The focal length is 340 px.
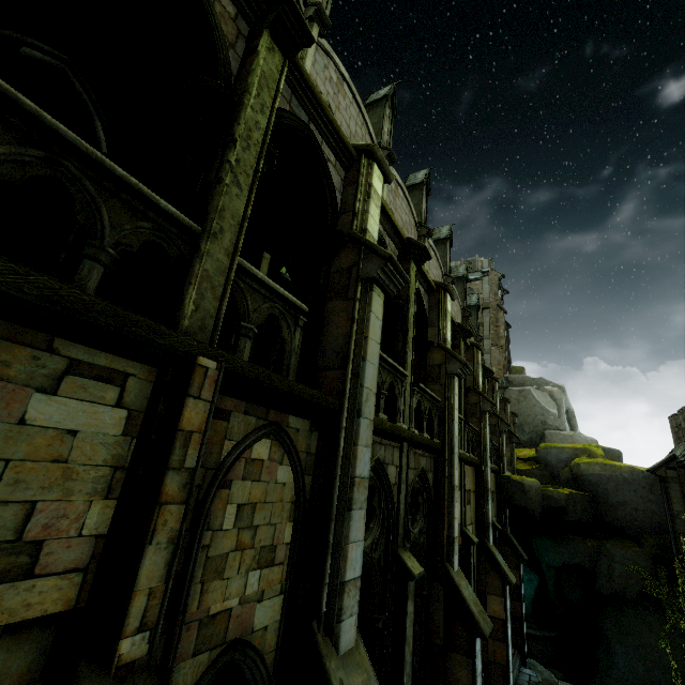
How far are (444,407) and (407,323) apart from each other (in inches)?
128

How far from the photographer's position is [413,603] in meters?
7.04

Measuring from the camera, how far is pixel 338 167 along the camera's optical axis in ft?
23.7

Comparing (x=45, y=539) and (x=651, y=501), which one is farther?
(x=651, y=501)

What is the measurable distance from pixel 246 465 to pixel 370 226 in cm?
502

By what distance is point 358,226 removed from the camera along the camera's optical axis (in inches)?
265

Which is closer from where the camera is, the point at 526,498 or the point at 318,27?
the point at 318,27

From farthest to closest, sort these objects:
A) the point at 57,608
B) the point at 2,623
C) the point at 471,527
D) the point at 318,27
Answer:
1. the point at 471,527
2. the point at 318,27
3. the point at 57,608
4. the point at 2,623

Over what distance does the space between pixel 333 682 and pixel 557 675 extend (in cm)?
2353

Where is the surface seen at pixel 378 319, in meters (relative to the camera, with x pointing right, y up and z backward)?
(0.65, 0.42, -6.20)

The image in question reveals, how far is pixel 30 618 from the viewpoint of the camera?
2.28 metres

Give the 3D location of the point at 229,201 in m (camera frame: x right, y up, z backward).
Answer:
(-1.32, 1.65, -4.02)

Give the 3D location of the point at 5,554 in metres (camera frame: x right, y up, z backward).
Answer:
(-2.17, -1.37, -2.20)

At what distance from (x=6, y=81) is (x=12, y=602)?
260 inches

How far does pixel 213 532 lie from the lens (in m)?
3.57

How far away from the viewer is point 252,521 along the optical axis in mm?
4023

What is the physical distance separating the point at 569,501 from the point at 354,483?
2249 cm

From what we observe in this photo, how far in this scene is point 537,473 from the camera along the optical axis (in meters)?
24.8

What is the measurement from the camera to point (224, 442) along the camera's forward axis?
377cm

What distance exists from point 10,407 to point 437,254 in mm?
24902

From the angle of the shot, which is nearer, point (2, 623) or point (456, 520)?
point (2, 623)

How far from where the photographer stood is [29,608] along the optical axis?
228 centimetres

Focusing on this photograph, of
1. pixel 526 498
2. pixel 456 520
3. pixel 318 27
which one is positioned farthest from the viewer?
pixel 526 498
